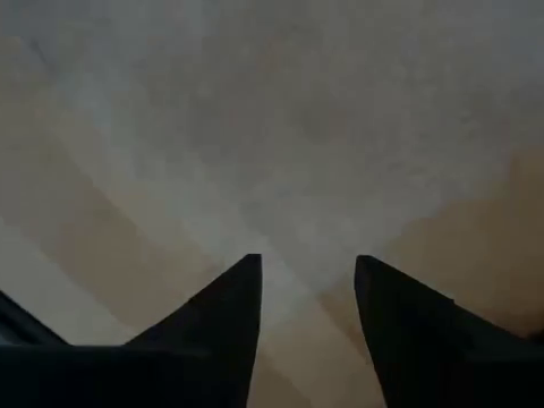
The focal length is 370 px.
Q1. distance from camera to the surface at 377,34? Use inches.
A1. 5.6in or so.

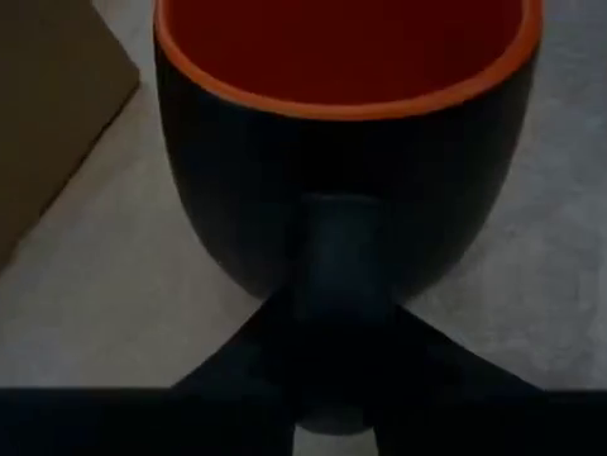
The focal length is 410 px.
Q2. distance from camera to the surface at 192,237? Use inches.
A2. 8.7in or so.

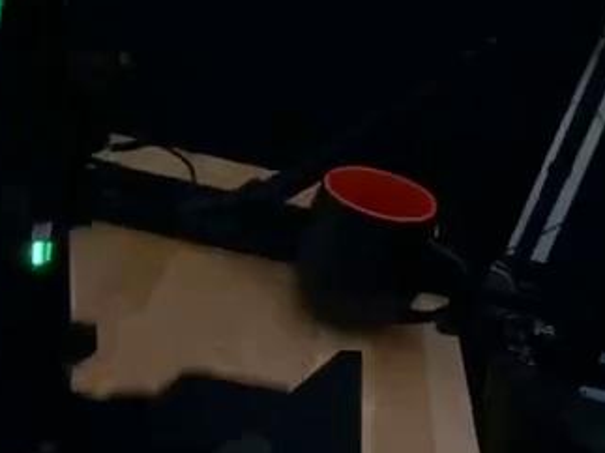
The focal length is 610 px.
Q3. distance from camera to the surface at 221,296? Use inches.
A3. 19.3in or so.

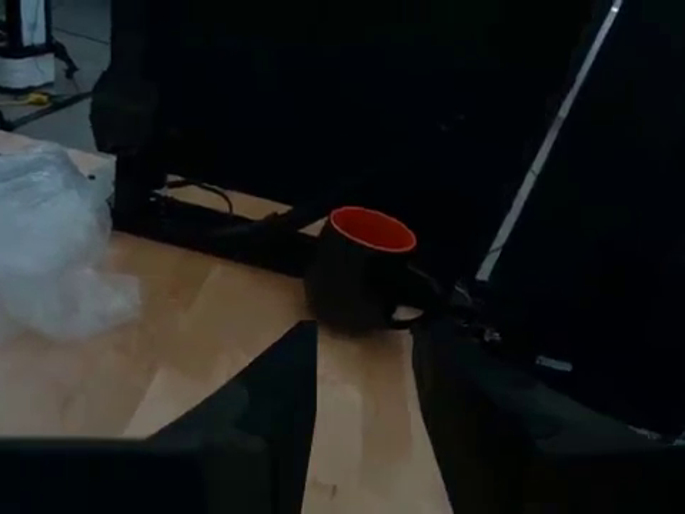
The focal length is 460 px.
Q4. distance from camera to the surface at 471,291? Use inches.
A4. 22.6in or so.

